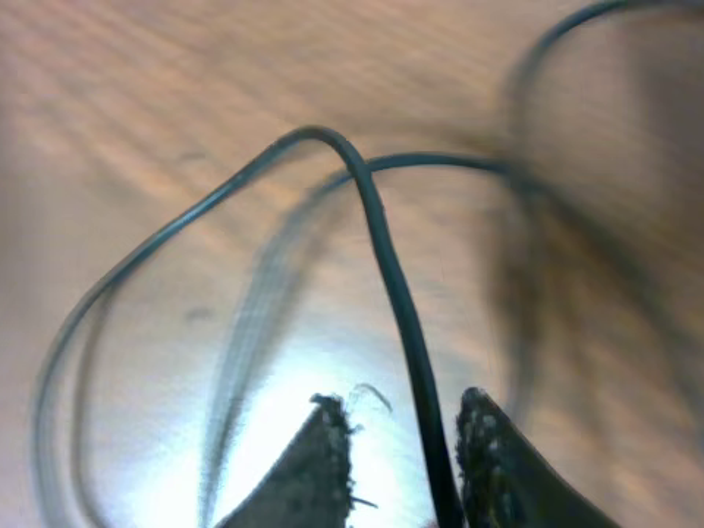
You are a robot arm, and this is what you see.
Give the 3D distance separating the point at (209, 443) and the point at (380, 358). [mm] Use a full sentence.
The vector from the point at (209, 443) to the point at (380, 358) has a length of 77 millimetres.
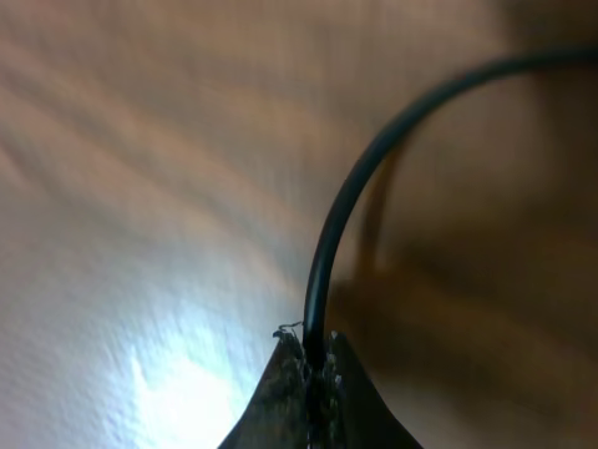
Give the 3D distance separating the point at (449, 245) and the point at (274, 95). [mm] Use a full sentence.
The vector from the point at (449, 245) to the point at (274, 95) has a length of 63 millimetres.
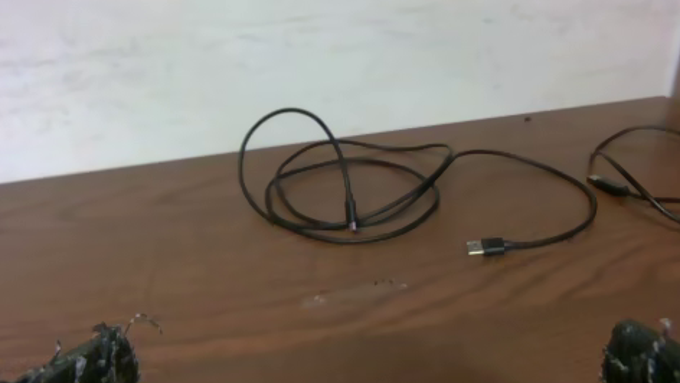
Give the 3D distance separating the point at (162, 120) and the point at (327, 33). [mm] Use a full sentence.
The vector from the point at (162, 120) to the point at (327, 33) has a length of 222 millimetres.
